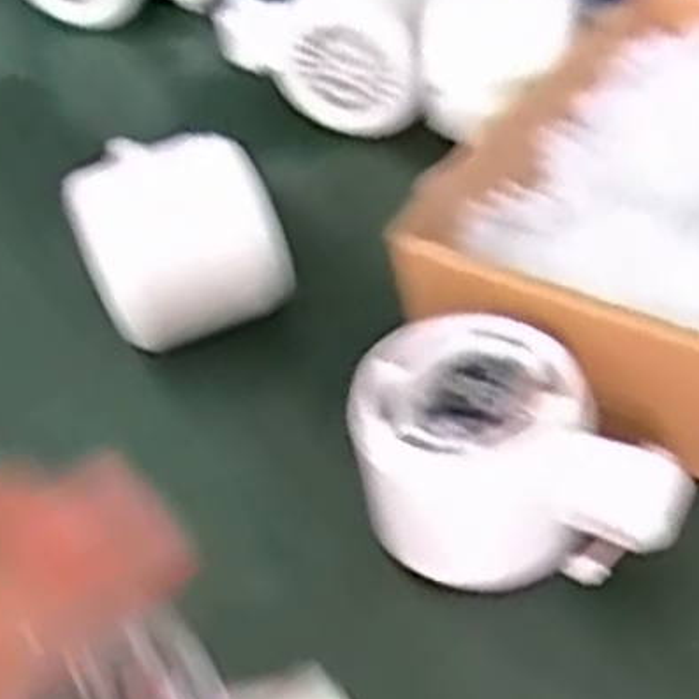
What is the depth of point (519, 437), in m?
0.316
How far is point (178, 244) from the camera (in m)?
0.390
